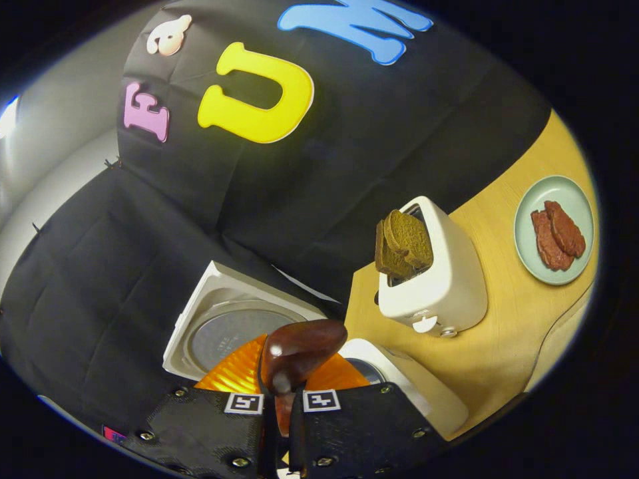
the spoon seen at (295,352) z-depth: 7 cm.
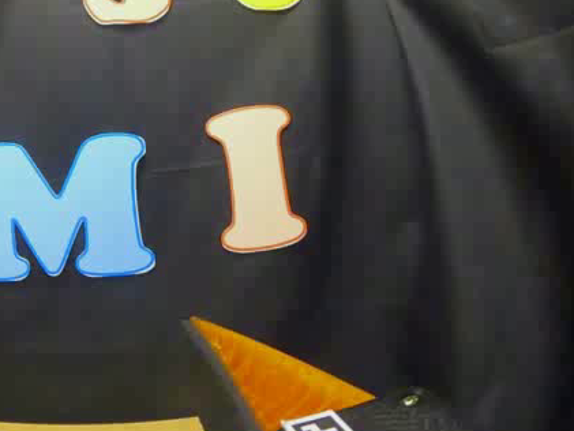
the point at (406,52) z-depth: 91 cm.
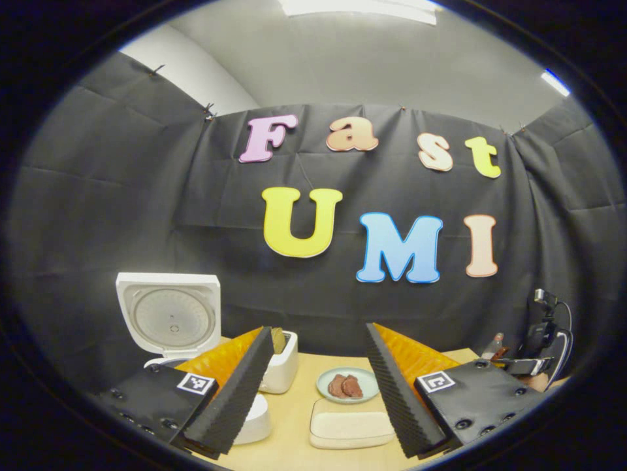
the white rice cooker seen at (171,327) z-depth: 38 cm.
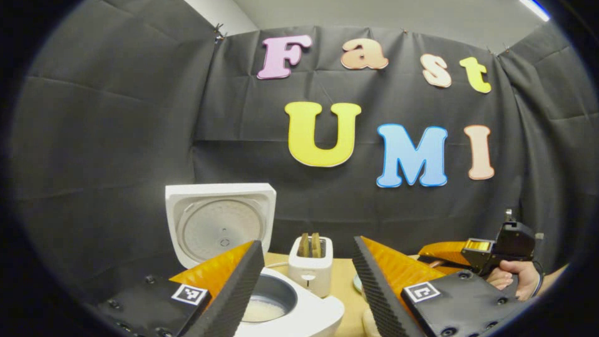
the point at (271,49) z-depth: 98 cm.
